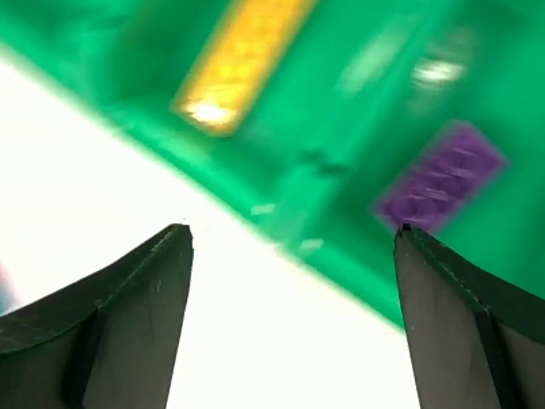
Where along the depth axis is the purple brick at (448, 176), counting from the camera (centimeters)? It's 26.4 centimeters away.
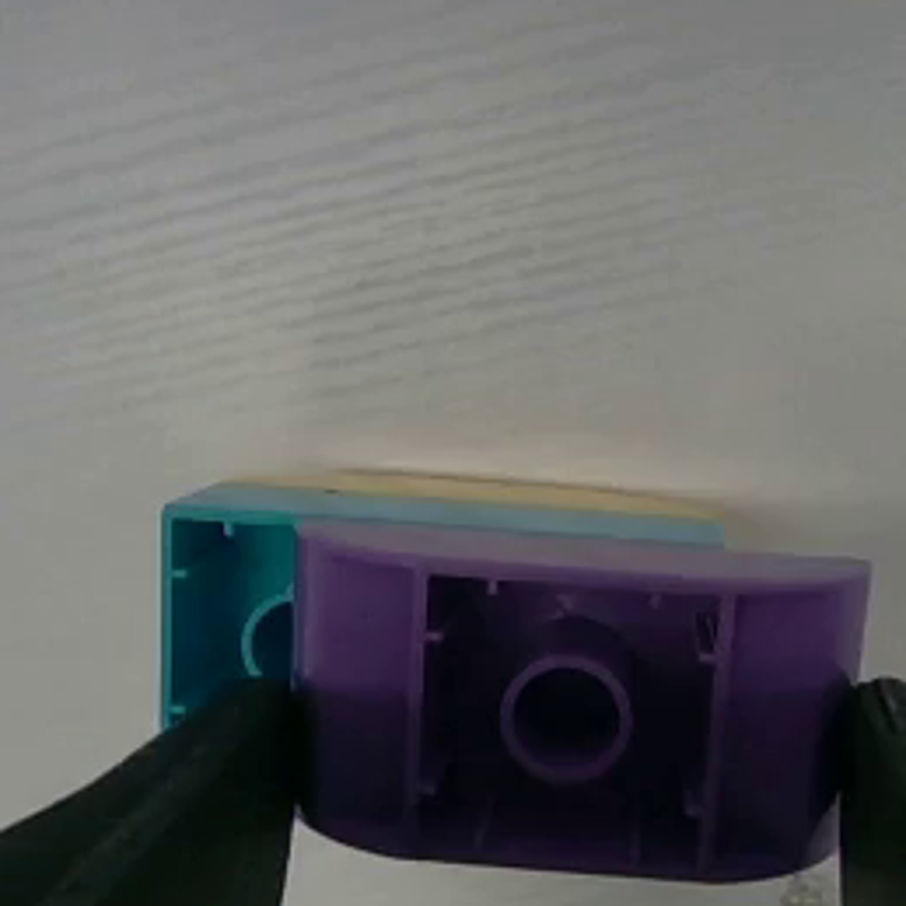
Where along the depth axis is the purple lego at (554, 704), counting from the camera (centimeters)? It's 13.6 centimeters away.
